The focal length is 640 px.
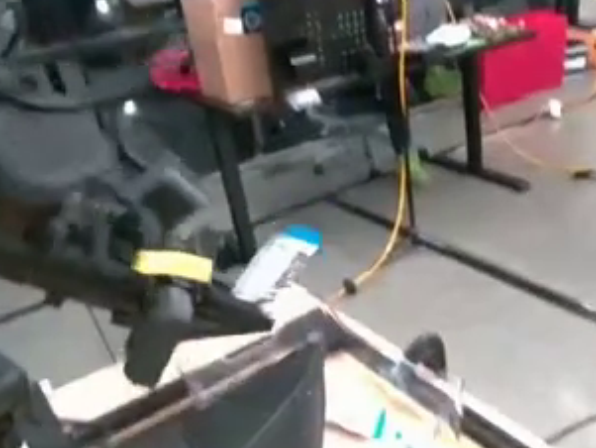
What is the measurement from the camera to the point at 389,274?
273.3cm

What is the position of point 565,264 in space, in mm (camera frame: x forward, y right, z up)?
(2526, 1109, -165)

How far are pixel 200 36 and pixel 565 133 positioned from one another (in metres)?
2.490

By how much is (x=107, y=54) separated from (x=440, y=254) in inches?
83.75

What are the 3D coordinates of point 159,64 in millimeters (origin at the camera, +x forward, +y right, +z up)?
(3024, -589, 696)

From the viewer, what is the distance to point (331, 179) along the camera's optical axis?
3777 mm

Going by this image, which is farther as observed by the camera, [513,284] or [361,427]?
[513,284]

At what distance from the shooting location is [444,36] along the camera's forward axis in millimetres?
3014

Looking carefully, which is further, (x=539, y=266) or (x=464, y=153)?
(x=464, y=153)

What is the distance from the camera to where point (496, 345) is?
7.012 feet

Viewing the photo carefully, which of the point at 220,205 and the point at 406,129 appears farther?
the point at 220,205

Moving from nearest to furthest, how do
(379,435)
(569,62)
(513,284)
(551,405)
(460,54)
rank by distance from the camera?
(379,435) < (551,405) < (513,284) < (460,54) < (569,62)

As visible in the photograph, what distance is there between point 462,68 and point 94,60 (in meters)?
1.981

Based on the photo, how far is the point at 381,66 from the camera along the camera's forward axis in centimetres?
261.7

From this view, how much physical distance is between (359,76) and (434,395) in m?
2.104

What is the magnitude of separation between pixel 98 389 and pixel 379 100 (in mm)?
2298

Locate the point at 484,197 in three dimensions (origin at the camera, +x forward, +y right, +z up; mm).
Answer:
(3280, 978, 143)

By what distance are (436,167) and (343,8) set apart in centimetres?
154.1

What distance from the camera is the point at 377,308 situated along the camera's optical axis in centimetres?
250.4

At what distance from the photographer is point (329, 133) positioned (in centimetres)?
412.5

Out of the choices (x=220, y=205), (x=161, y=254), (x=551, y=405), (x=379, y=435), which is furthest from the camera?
(x=220, y=205)

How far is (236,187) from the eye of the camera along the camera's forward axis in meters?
2.859

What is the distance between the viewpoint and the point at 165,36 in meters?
3.647
